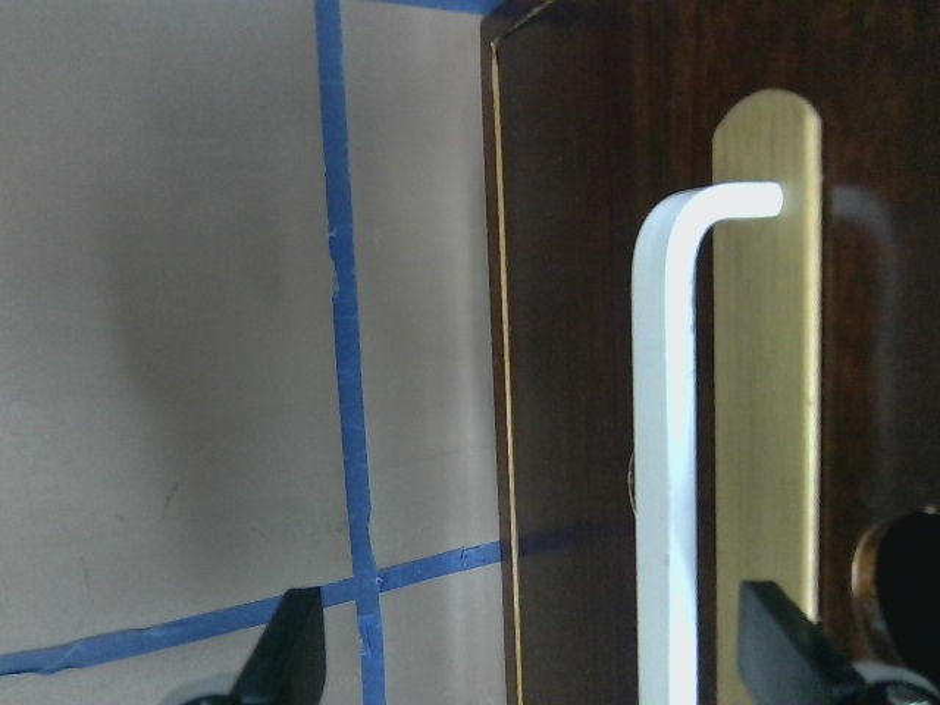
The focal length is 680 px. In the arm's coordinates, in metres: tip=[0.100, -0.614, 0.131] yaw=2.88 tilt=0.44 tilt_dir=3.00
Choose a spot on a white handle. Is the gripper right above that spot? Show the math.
White handle: pixel (673, 231)
Where the gripper would land: (367, 476)
Gap right in the image ≈ 0.022 m
Gap up in the image ≈ 0.084 m
Image right, in the arm's axes = (cos(yaw), sin(yaw)) = (cos(2.88), sin(2.88)) = (-0.966, 0.259)
Image up, in the arm's axes = (-sin(yaw), cos(yaw)) = (-0.259, -0.966)
Move = gap right * image right + gap up * image up = 0.022 * (-0.966, 0.259) + 0.084 * (-0.259, -0.966) = (-0.043, -0.075) m
Goal = tip + move = (0.100, -0.614) + (-0.043, -0.075) = (0.057, -0.689) m
Distance to move = sqrt((-0.043)^2 + (-0.075)^2) = 0.086 m
Lined up (within 0.02 m)? 0.086 >= 0.02, so no
